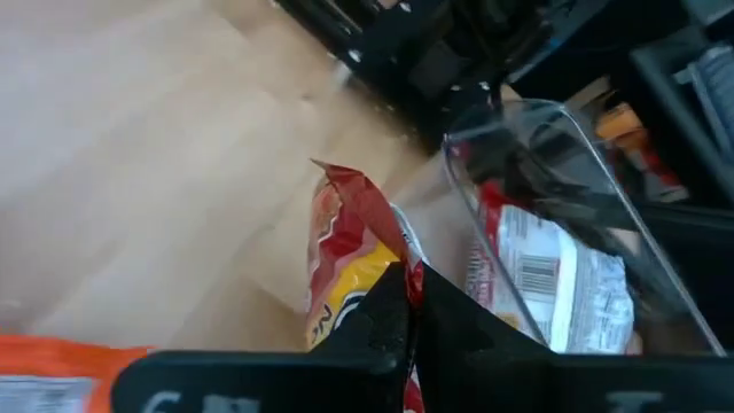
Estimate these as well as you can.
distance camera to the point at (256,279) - 20.4 centimeters.
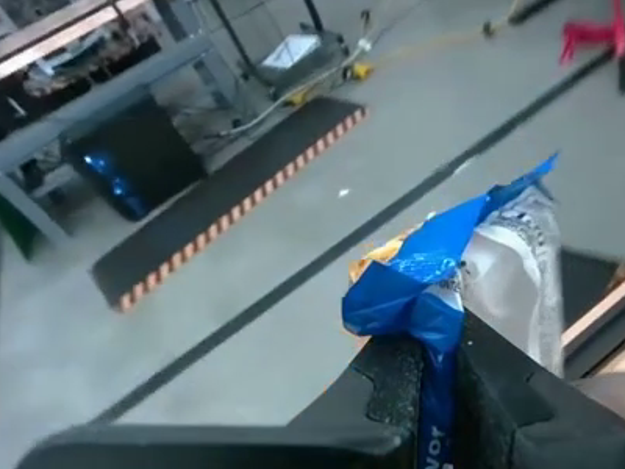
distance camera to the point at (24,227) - 296.8 centimeters.
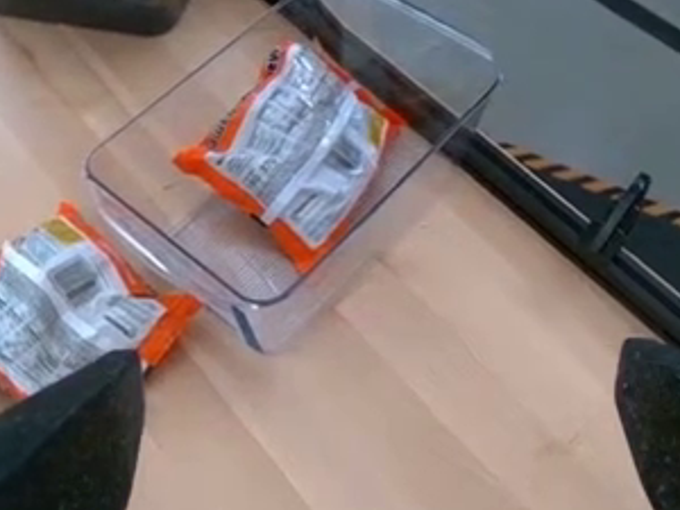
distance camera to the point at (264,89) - 49.4 centimeters.
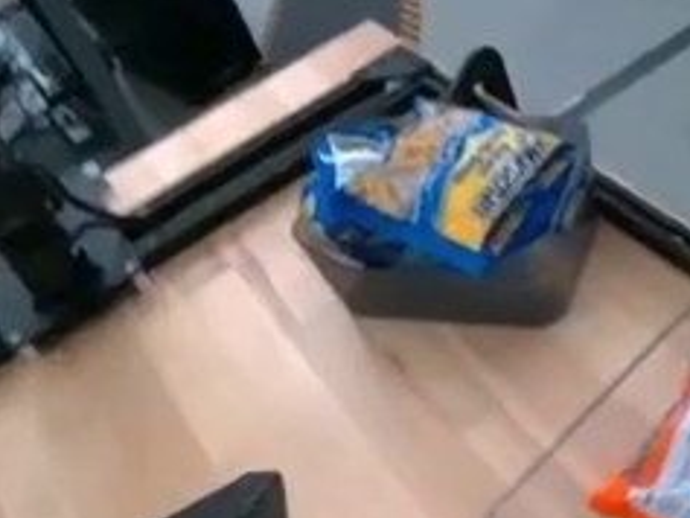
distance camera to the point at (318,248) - 69.5 centimeters.
